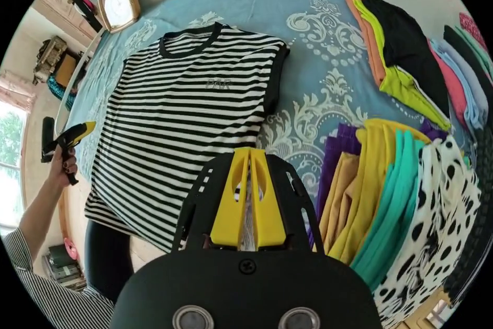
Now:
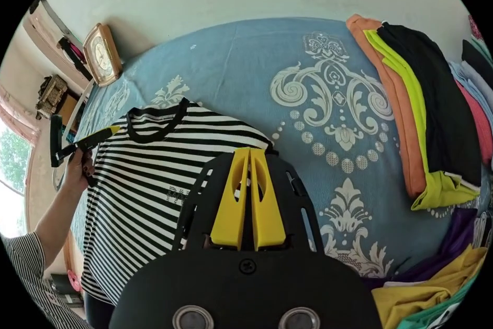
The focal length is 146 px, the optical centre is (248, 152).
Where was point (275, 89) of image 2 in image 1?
[289, 22]
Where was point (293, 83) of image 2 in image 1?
[301, 21]
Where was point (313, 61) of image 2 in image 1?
[316, 12]
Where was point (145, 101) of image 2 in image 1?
[180, 28]
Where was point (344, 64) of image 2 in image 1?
[336, 17]
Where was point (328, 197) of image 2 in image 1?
[323, 74]
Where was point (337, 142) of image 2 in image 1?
[328, 51]
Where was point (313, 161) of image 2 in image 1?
[313, 57]
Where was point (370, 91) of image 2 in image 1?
[352, 33]
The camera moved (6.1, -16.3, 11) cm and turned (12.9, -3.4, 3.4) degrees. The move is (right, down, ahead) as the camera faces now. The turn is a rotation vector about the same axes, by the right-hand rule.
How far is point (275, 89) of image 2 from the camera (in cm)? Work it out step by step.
Match in image 1: (289, 22)
Lens distortion: too large to triangulate
Depth ~ 23.7 cm
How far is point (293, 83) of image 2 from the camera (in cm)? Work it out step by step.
Match in image 1: (301, 21)
Lens distortion: too large to triangulate
Depth ~ 23.2 cm
